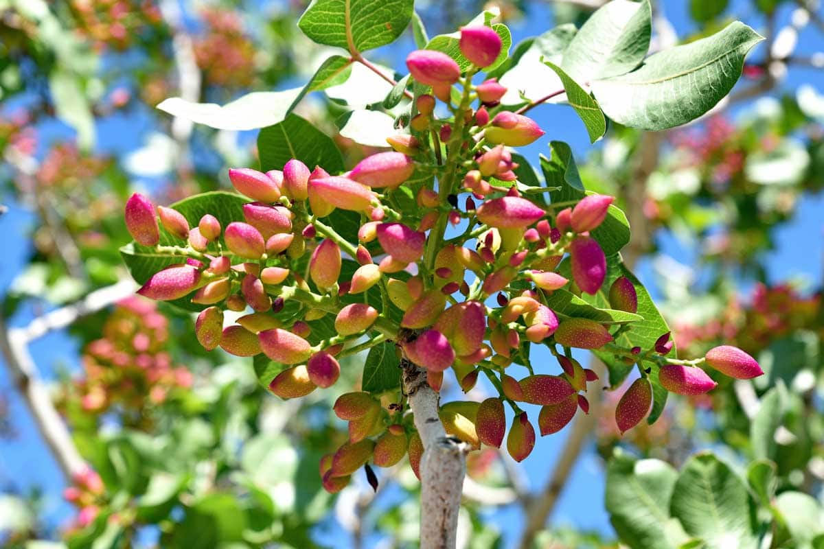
depth of the green leaflet seen at (677, 81)
a) 70 cm
b) 39 cm
b) 39 cm
What depth does the camera see the fruit bunch seen at (417, 277) at?
a) 19 cm
b) 37 cm
c) 73 cm
b) 37 cm
